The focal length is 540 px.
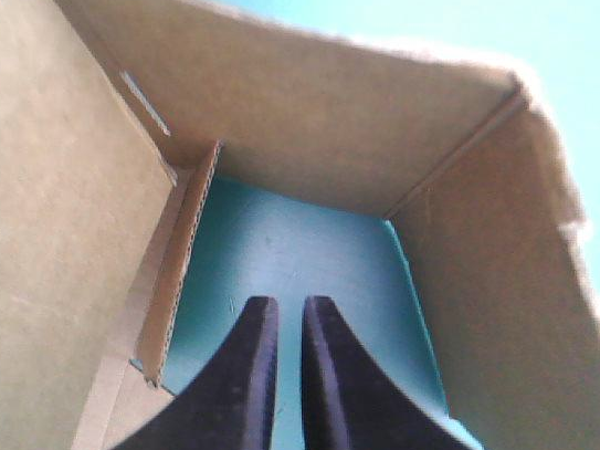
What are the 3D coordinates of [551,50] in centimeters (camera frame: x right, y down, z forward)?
(13.8, -9.6, 30.1)

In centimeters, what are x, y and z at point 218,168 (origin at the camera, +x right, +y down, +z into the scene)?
(-4.1, -2.8, 27.1)

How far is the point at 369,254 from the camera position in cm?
28.7

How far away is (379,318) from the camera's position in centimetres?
28.2

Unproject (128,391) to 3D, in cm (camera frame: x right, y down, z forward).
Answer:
(-8.5, 8.3, 27.6)

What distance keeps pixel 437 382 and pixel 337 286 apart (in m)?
0.066

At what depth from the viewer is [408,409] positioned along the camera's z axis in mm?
80

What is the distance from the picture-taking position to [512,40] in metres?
0.301

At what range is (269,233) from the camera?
0.947 feet

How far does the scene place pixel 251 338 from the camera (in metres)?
0.099

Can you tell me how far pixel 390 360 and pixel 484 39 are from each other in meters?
0.181

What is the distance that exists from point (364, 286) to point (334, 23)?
14.8 centimetres

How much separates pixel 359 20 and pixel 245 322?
0.244m

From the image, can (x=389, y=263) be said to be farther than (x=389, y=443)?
Yes

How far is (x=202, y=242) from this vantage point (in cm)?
28.8

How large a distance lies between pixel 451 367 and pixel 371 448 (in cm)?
20.3

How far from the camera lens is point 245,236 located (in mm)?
288

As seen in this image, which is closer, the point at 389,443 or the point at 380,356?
the point at 389,443

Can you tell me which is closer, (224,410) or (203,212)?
(224,410)

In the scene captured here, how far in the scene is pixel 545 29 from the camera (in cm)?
30.2

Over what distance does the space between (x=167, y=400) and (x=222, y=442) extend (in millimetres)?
222
